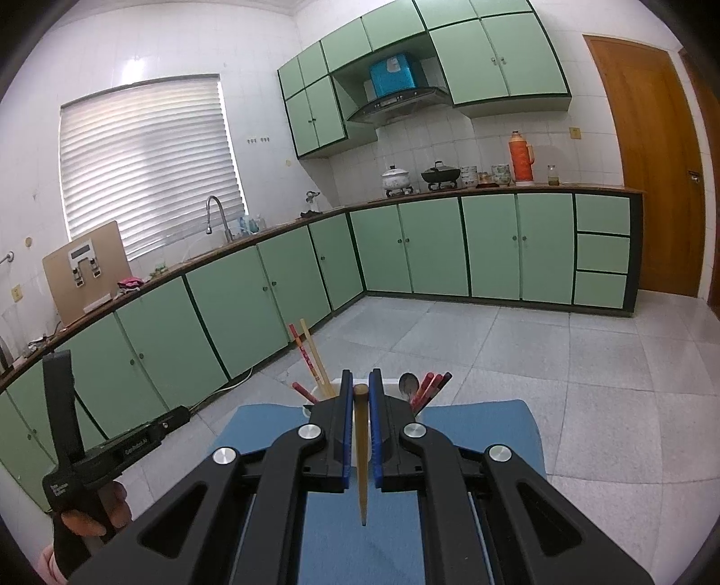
the spot at (236, 196) depth (from camera) - 1.92 m
measured distance the spot at (195, 101) to the spot at (238, 288) - 1.65 m
distance camera to the spot at (238, 288) - 1.48 m
line length the spot at (550, 405) to the spot at (183, 105) - 2.95 m
the spot at (550, 405) distance from lens - 0.88 m
depth of the spot at (183, 105) - 1.38 m
distance camera to the spot at (195, 101) - 1.44 m
